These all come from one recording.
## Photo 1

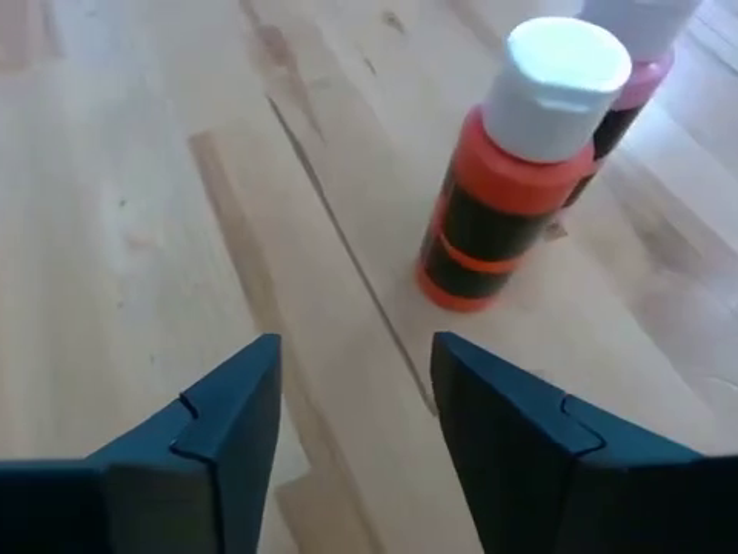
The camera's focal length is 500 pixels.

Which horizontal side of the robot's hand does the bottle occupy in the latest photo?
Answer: Right.
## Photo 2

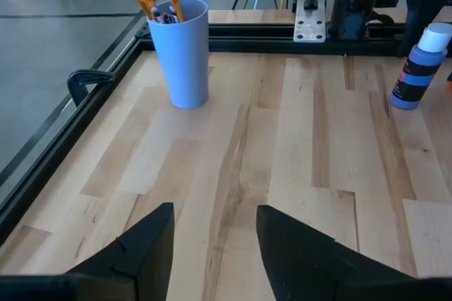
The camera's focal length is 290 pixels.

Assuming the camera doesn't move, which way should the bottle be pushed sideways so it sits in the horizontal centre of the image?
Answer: Left.
